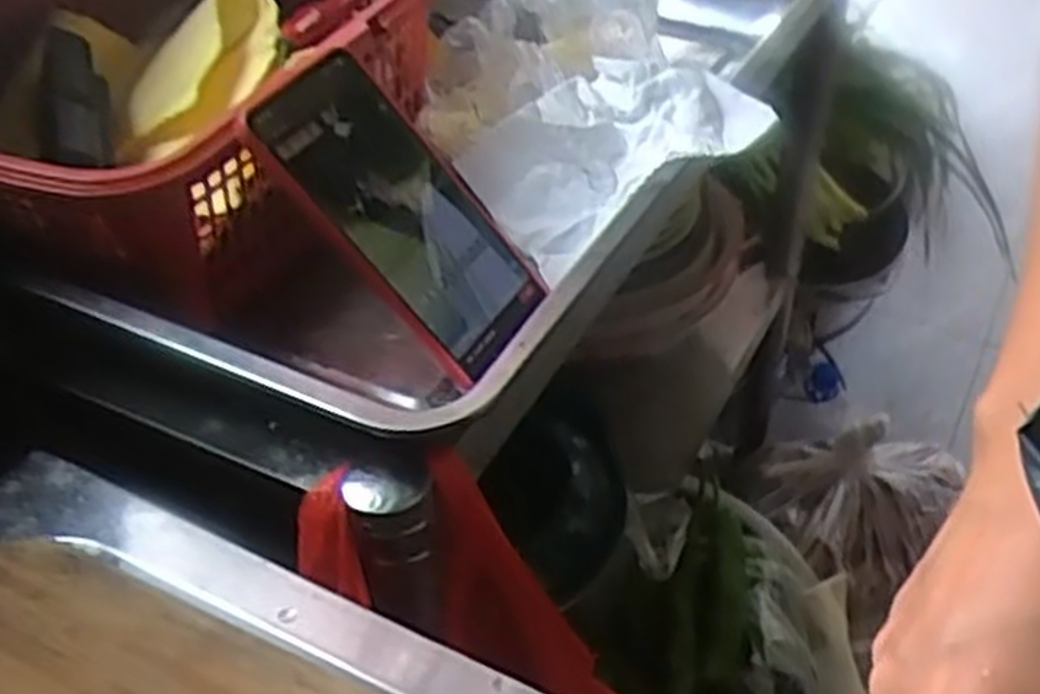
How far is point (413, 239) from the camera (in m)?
0.490
